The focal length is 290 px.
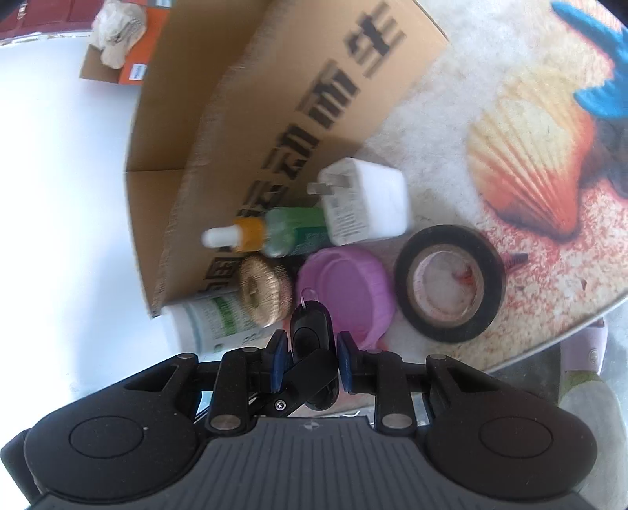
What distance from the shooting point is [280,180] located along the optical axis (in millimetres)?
169

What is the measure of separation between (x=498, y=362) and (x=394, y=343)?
72mm

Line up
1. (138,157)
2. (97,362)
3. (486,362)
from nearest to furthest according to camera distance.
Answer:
(486,362) < (138,157) < (97,362)

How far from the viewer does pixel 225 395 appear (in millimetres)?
65

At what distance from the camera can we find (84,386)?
21.90 inches

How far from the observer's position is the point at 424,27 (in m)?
0.103

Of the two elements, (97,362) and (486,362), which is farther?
(97,362)

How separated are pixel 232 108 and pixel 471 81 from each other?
12.7cm

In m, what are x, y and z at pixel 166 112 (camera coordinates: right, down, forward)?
(-0.168, -0.177, 0.272)

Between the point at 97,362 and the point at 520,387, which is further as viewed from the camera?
the point at 97,362

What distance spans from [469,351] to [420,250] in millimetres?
66

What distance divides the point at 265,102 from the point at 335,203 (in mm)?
62

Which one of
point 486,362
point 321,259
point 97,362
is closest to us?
point 486,362

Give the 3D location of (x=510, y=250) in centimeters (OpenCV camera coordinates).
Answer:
(10.0, -0.8, 12.4)

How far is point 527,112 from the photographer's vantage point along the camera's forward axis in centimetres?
10.2

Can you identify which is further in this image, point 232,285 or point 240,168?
point 232,285

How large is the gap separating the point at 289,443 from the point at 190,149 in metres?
0.378

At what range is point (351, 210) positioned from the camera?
0.140 metres

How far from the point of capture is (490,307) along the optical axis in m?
0.123

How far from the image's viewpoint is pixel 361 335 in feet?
0.620

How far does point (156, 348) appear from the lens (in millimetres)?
733

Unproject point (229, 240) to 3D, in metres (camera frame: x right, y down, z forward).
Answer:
(-0.045, -0.014, 0.154)

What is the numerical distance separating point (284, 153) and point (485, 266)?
0.119m
